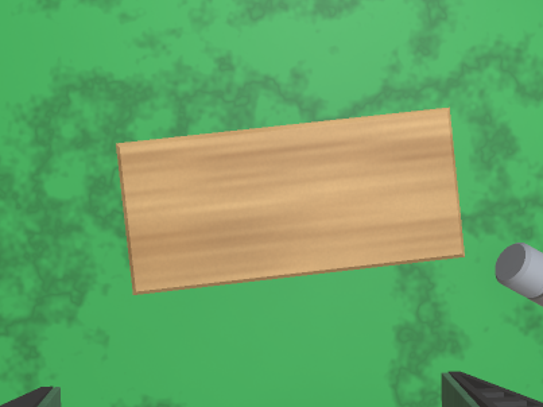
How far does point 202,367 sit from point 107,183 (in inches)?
2.56

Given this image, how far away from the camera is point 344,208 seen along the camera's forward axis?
11.9 centimetres

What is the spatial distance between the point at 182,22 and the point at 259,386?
0.12 metres

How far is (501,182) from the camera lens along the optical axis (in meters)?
0.15

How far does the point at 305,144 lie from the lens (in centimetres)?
11.7

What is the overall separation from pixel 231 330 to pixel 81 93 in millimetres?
88

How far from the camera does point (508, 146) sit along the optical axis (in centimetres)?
14.5

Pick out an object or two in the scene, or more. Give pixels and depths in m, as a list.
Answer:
- block (290,200): 0.118 m

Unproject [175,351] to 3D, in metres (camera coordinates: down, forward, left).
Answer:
(0.046, 0.146, 0.030)

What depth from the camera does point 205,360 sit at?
0.15m

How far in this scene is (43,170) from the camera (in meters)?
0.14

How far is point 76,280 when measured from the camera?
0.14 metres

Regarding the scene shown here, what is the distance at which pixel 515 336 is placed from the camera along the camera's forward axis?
0.497ft

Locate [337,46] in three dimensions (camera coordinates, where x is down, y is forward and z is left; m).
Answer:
(-0.049, 0.138, -0.021)
